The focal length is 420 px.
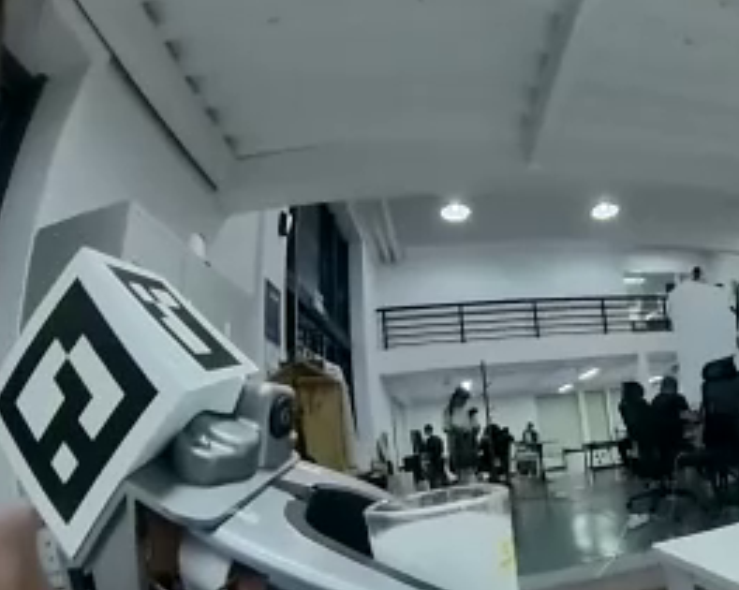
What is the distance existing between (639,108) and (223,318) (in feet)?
7.24

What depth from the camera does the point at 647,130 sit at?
2142mm

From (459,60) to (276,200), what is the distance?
119.9cm

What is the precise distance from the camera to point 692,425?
7.917 ft

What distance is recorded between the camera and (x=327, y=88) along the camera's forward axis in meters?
2.16

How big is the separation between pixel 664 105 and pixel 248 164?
2276mm

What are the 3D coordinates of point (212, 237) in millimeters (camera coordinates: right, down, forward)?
(-864, -328, 2587)

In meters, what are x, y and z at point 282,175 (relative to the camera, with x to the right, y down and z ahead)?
(-0.494, -0.656, 2.610)

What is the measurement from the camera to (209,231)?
256.0cm

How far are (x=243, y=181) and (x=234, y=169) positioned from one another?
0.305ft

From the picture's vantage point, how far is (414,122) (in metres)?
2.36

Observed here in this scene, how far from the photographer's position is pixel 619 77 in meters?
1.85

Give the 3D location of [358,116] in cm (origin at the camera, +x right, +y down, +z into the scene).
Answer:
(-9.5, -90.5, 234.1)

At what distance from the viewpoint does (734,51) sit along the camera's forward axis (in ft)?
4.88

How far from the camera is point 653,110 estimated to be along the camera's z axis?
1990mm

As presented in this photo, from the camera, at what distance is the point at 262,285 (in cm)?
317.4
